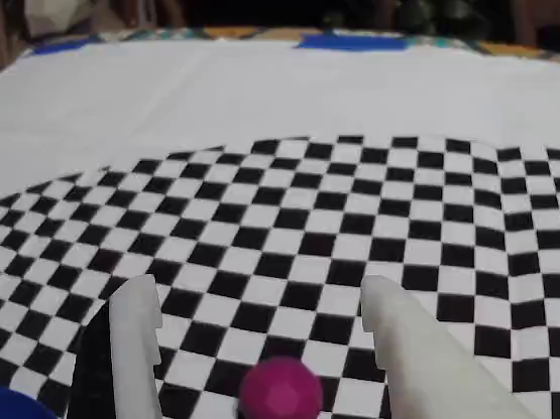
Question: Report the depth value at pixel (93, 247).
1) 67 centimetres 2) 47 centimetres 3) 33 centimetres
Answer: 3

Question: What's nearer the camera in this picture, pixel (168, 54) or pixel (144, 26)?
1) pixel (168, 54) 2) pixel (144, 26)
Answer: 1

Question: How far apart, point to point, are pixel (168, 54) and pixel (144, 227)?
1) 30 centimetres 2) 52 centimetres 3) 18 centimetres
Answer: 1

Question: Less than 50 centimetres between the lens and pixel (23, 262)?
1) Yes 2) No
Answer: 1

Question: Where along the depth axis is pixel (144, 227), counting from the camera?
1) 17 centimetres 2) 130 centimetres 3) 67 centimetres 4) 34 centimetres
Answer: 4

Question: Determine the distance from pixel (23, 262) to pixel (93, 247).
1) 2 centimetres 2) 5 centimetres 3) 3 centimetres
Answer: 2

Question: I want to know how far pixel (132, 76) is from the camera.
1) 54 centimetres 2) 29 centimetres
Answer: 1

